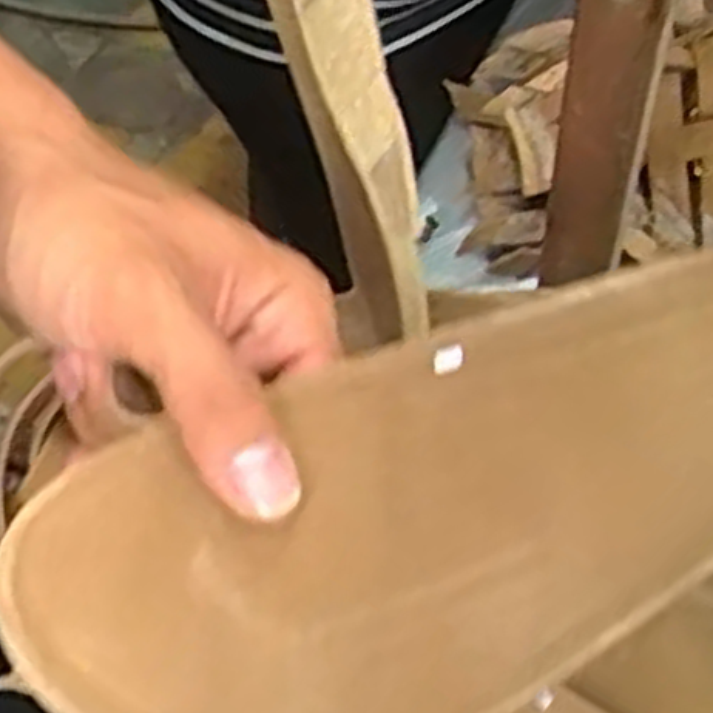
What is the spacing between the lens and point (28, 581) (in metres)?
0.272

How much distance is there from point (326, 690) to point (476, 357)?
97 millimetres

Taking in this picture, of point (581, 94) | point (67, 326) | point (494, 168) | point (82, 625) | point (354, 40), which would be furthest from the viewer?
point (494, 168)

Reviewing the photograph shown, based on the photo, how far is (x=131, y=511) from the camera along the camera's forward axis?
0.285 meters

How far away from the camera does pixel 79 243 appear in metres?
0.293

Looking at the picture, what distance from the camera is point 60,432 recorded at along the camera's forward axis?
350 mm

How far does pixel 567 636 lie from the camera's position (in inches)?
11.28

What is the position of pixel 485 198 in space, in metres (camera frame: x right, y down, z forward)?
(0.067, -0.082, 0.602)

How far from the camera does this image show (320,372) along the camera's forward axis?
0.312 metres

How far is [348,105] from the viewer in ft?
1.177

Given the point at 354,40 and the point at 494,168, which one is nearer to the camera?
the point at 354,40

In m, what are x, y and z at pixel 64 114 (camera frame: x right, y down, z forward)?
(-0.082, -0.068, 0.327)

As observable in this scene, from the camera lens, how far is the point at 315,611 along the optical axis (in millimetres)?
282

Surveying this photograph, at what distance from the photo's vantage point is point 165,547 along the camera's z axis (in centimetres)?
28.3

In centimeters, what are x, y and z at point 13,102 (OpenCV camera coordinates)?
(-9.5, -7.1, 32.5)

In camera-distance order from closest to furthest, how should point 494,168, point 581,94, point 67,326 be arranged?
point 67,326
point 581,94
point 494,168

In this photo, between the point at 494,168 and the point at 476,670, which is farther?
the point at 494,168

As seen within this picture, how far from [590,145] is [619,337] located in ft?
0.387

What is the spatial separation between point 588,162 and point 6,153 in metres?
0.215

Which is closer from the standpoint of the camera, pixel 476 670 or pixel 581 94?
pixel 476 670

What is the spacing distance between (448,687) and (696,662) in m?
0.138
